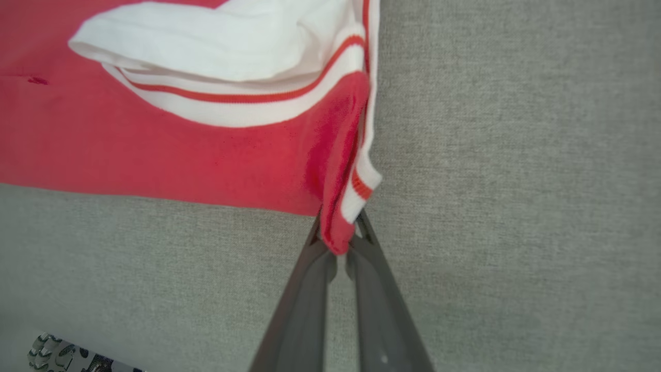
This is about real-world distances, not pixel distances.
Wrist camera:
straight-line distance the spot at (100,256) to the spot at (543,230) ... 0.242 metres.
straight-line distance the spot at (225,152) to the spot at (120,60) ... 0.078 metres.
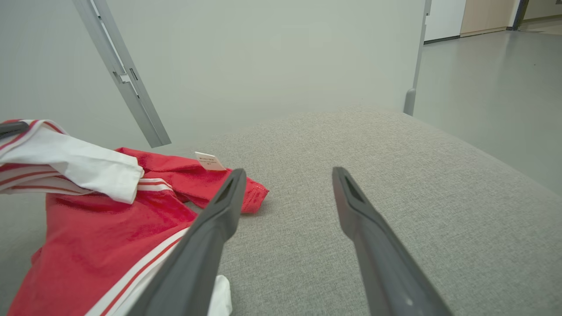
straight-line distance the spot at (310,52) to the spot at (156,37) ... 0.469 metres.
straight-line distance the spot at (362,232) to the spot at (401,106) ... 0.996 metres.
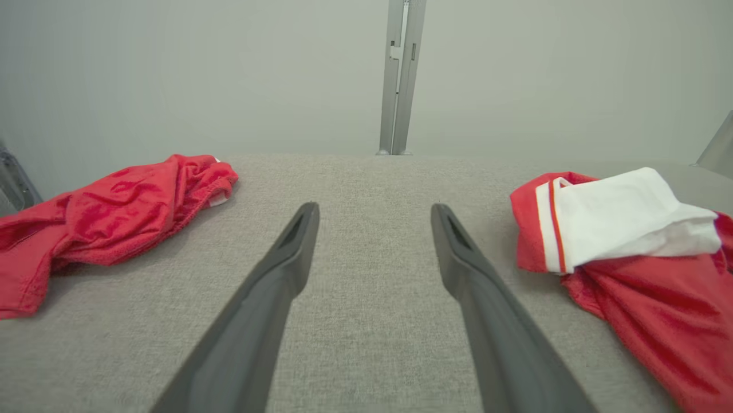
straight-line distance the spot at (590,228) to the spot at (213,85) ... 0.746 metres.
straight-line distance the spot at (323,45) to the spot at (111,166) ... 0.658 metres.
